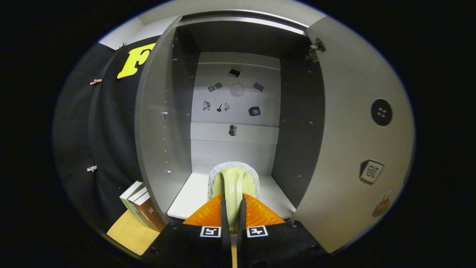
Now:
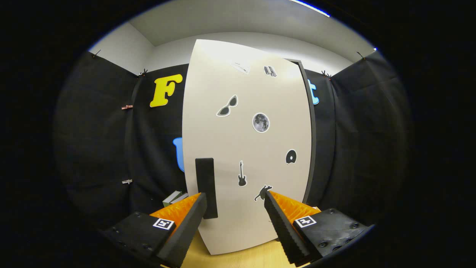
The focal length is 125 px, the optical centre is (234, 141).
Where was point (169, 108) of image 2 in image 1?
[137, 76]
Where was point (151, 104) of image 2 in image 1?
[118, 76]
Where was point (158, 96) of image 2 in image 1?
[128, 66]
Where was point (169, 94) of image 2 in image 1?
[140, 62]
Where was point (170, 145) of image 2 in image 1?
[131, 121]
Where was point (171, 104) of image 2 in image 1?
[140, 71]
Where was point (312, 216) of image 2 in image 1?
on the gripper
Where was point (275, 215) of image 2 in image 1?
on the gripper
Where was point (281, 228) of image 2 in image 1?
on the gripper
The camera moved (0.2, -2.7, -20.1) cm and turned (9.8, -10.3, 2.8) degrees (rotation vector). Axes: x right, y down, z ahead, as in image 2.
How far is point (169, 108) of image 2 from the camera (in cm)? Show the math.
Same point in image 1: (137, 76)
Lens distortion: too large to triangulate
Estimated depth ≈ 80.8 cm
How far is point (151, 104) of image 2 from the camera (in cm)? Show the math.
Same point in image 1: (118, 76)
Lens distortion: too large to triangulate
Estimated depth ≈ 80.3 cm
